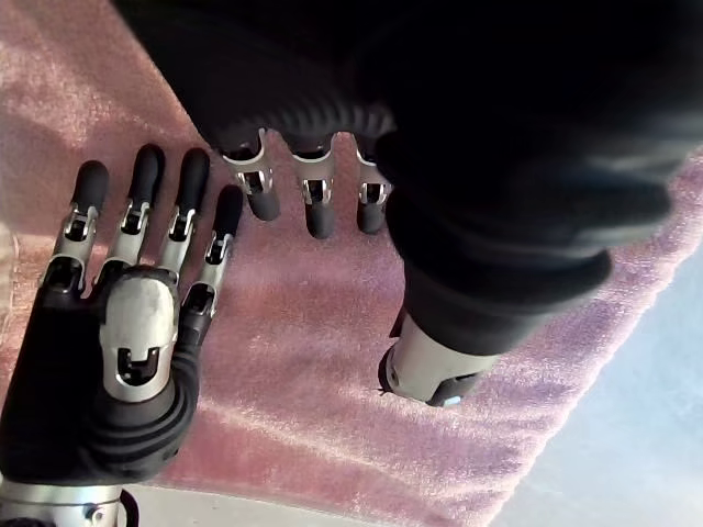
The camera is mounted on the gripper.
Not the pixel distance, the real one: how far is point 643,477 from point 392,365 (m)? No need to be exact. 0.35 metres
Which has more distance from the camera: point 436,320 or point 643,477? point 643,477
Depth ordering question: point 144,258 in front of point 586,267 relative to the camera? no
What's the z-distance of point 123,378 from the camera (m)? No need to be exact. 0.12 metres
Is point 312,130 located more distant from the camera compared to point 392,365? no
